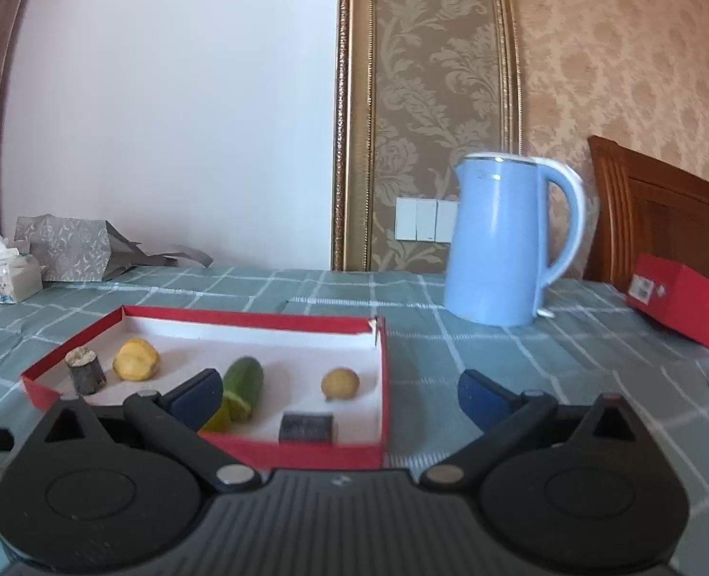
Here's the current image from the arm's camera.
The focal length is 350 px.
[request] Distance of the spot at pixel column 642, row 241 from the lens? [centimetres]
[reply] 68.2 centimeters
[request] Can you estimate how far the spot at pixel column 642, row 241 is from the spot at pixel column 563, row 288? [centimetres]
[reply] 34.1 centimeters
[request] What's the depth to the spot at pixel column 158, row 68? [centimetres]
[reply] 71.2 centimeters
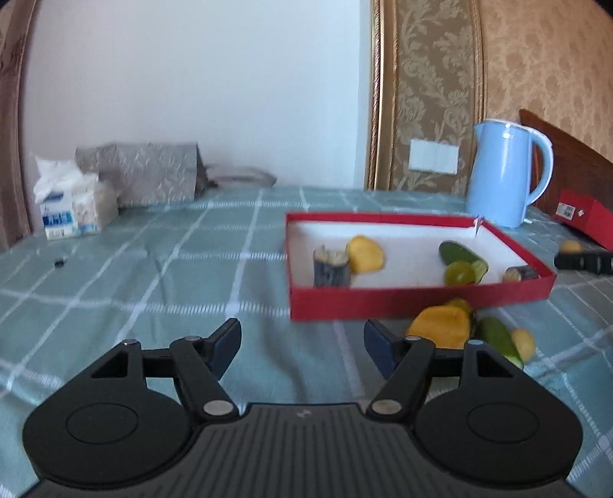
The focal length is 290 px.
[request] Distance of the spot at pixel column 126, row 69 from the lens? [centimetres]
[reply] 62.1 centimeters
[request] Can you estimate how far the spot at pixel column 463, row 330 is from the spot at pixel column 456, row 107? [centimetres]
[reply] 81.4 centimeters
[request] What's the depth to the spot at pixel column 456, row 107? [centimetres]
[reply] 69.7 centimeters
